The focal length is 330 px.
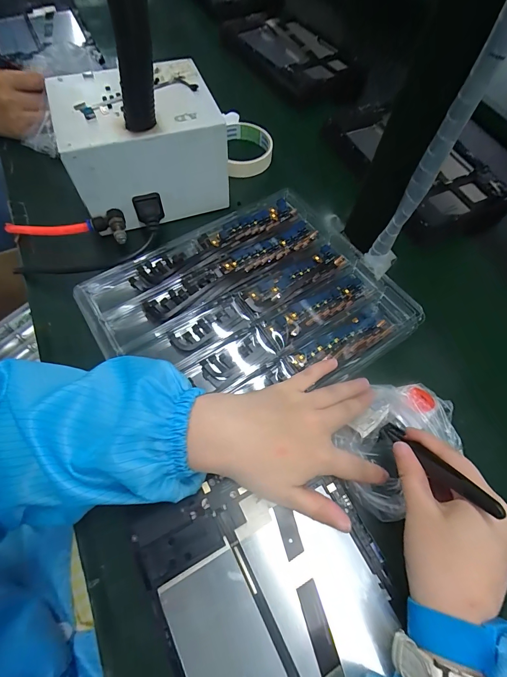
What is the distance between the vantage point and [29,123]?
0.425 meters

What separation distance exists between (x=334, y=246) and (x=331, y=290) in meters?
0.052

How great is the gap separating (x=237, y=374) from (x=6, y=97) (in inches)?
17.43

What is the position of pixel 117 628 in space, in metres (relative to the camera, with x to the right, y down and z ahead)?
(-0.095, 0.202, 0.229)

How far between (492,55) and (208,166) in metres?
0.247

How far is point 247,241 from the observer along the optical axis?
36.2 centimetres

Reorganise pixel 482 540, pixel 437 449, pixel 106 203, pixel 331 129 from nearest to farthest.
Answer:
1. pixel 482 540
2. pixel 437 449
3. pixel 106 203
4. pixel 331 129

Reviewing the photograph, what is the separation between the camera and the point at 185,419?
8.29 inches

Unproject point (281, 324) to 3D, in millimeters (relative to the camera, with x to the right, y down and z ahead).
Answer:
(28, -14, 328)

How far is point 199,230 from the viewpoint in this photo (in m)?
0.365

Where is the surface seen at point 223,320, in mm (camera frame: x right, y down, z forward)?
(-30, -18, 328)

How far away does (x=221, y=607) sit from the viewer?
21.7 cm

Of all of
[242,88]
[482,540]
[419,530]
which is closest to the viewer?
[482,540]

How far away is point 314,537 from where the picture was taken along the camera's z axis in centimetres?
23.6

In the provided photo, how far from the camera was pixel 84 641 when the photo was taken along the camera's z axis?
318 mm

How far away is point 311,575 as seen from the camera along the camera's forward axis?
0.737ft

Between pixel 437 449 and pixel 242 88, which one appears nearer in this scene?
pixel 437 449

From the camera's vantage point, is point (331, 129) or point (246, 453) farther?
point (331, 129)

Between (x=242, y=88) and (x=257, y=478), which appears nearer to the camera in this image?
(x=257, y=478)

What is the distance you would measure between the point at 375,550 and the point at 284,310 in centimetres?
21.2

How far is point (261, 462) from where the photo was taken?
21.9cm

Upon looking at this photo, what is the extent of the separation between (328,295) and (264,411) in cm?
16.4

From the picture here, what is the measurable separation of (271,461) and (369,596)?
11.2 centimetres
